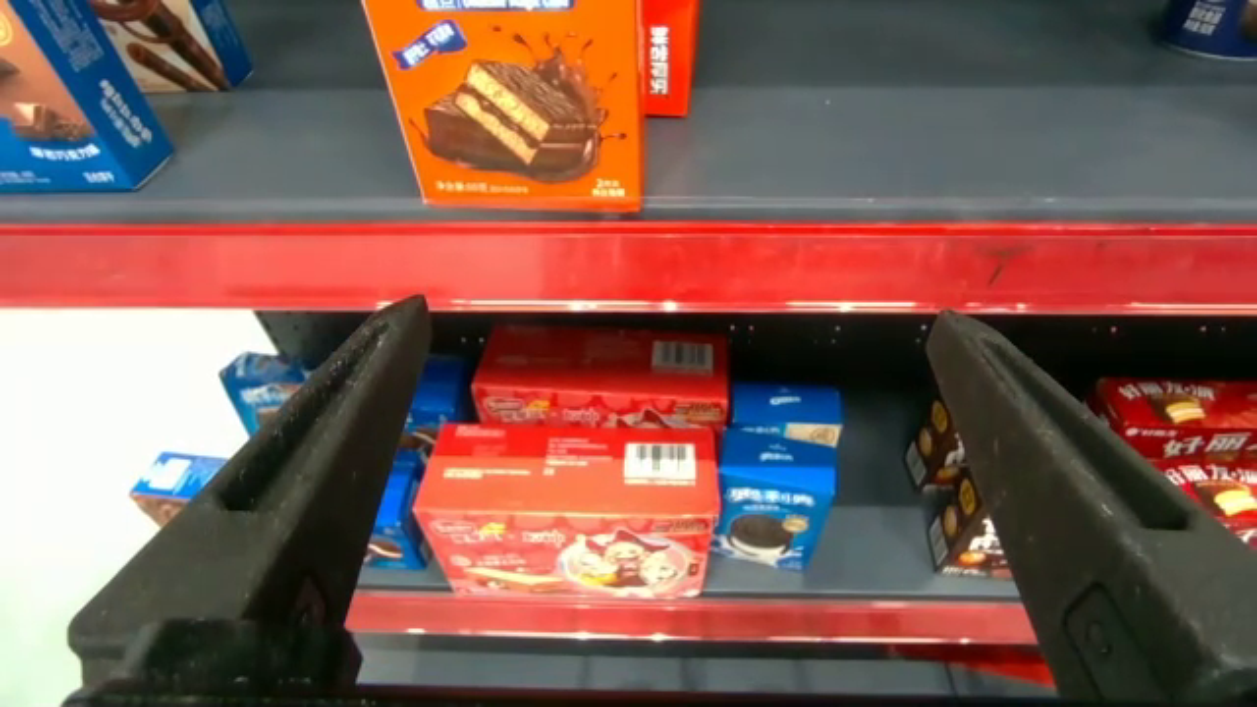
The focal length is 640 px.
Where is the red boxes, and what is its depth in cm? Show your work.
Location: (570, 499)
Edge pixels: (415, 508), (717, 513)
Apparent size = √((717 - 415)² + (513 - 508)²) = 302 px
Actual size ≈ 23.6 cm
Distance = focal length × actual size / apparent size = 640 × 23.6 / 302 = 50.0 cm
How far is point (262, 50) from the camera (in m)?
0.438
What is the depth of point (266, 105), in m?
0.378
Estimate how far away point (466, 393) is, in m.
0.651
